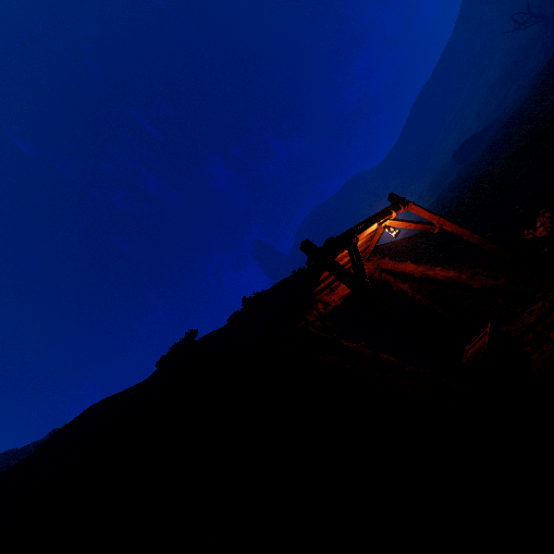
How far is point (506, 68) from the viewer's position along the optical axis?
5131 centimetres

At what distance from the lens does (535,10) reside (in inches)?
1840

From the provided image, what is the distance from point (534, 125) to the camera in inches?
603

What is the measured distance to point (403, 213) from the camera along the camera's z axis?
254 ft

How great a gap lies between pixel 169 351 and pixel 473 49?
98.8 meters

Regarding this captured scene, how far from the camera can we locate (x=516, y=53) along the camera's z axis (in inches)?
1986

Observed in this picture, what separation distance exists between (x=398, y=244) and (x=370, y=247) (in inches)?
163

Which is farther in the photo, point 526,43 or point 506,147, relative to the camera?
point 526,43

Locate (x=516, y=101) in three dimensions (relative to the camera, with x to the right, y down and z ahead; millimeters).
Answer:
(30032, -21975, 37016)

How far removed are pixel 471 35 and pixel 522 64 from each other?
1318 inches

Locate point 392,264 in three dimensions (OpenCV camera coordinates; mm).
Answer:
(4023, -427, 10253)

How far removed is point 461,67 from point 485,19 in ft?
49.3

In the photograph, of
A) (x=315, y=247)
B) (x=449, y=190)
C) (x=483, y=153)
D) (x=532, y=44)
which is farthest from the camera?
(x=532, y=44)

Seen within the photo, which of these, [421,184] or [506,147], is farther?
[421,184]

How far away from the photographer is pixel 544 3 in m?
44.2

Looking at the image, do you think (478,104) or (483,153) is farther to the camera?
(478,104)

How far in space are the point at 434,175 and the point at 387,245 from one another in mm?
57803

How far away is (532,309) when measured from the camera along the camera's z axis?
744 cm

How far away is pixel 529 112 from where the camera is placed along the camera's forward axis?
22433mm

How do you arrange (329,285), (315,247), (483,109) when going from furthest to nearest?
(483,109) > (329,285) > (315,247)

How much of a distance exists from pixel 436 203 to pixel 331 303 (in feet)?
120

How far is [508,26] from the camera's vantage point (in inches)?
2257

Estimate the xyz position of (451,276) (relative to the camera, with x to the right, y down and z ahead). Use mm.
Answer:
(5381, -39, 9129)
